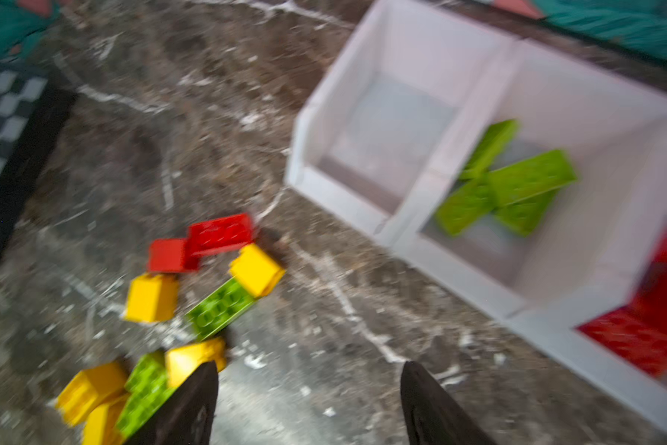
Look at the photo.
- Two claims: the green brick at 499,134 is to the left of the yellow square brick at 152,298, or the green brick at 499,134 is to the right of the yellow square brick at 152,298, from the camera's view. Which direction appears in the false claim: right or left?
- Left.
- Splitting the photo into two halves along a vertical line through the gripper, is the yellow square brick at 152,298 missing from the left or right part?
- Right.
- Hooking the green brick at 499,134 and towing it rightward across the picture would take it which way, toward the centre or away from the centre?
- Away from the centre.
